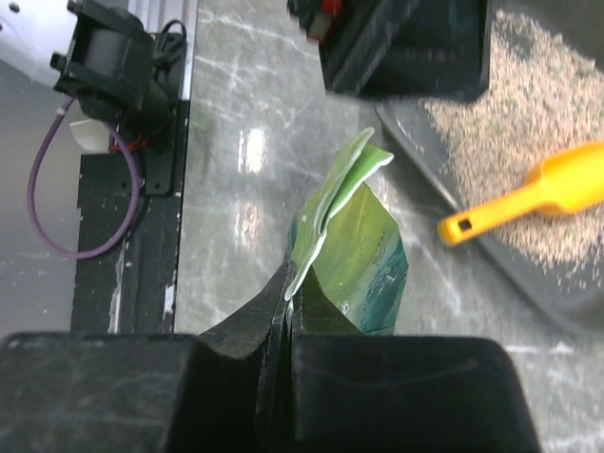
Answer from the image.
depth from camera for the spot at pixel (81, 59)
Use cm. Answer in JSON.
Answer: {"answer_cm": 30}
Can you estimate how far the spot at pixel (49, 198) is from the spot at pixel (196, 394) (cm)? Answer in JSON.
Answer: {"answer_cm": 50}
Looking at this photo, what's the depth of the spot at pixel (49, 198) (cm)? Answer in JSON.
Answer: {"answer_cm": 45}
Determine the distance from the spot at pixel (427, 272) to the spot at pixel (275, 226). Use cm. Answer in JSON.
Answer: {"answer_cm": 17}
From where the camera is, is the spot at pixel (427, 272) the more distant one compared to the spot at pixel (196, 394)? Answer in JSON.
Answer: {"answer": true}
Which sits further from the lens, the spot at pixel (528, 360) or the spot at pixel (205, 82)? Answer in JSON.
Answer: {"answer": "spot at pixel (205, 82)"}
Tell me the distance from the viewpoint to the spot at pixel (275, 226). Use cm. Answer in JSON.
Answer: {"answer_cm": 42}
